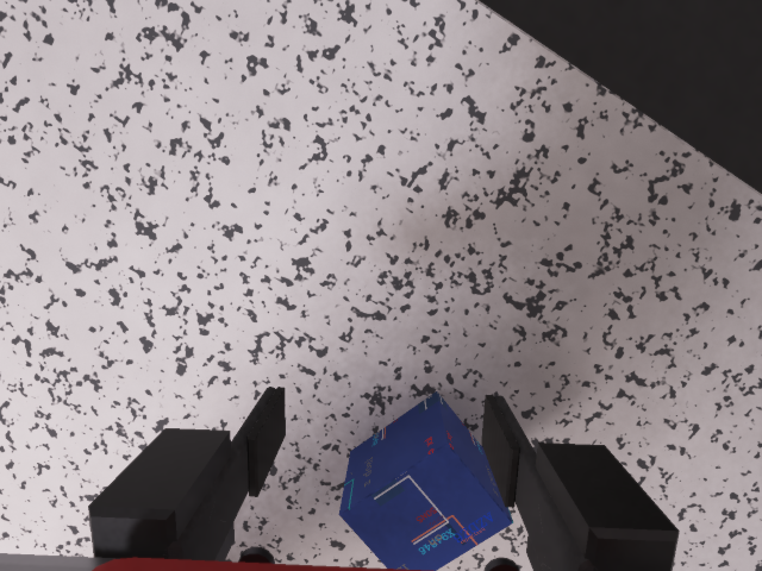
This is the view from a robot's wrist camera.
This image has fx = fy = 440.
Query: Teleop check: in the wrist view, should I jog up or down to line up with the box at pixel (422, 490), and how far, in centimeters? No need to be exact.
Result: 10cm down
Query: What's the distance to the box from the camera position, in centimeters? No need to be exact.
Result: 25cm
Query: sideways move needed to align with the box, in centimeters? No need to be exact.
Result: 2cm right
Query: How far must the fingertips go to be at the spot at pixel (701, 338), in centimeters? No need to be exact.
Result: 27cm
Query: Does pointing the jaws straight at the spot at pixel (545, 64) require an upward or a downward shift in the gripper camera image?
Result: up
